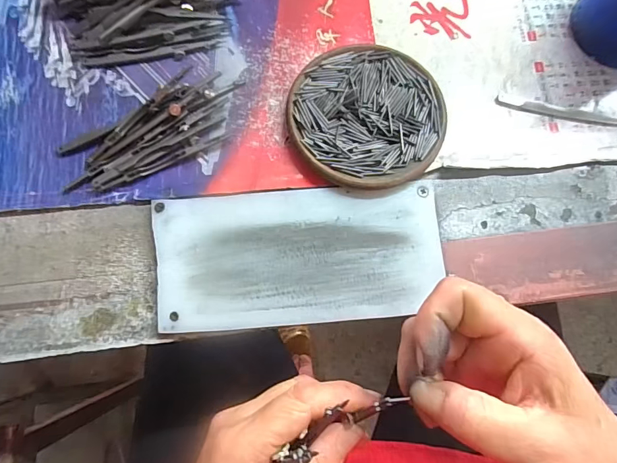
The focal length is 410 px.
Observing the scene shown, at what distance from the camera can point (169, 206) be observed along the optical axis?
0.293m

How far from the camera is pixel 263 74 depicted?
32.1 cm

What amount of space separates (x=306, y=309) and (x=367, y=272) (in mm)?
49

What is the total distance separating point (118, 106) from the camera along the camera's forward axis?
0.315m

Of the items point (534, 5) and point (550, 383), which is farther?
point (534, 5)

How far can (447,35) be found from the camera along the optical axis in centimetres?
33.1

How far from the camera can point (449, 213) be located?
30.2cm

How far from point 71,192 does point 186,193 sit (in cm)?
8.3

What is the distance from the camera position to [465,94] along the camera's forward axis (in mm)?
320

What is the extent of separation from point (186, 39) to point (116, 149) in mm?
103

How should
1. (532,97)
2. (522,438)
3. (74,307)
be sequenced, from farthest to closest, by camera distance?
(532,97) > (74,307) > (522,438)

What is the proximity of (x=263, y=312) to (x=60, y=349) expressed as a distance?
0.137 metres

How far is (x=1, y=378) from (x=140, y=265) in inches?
32.32

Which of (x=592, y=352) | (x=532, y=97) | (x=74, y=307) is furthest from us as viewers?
(x=592, y=352)

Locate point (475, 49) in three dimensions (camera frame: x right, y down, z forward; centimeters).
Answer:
(13.6, -14.8, 32.9)

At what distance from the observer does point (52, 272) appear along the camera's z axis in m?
0.289

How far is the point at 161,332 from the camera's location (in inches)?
10.81

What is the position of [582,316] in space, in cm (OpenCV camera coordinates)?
(62.9, 19.6, 93.9)

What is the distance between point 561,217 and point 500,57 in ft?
0.449

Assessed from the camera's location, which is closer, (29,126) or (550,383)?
(550,383)

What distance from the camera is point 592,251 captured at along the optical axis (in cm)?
29.6

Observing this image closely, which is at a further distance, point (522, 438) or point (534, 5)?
point (534, 5)

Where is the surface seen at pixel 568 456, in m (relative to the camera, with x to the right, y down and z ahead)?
(0.103, 0.089, 0.164)
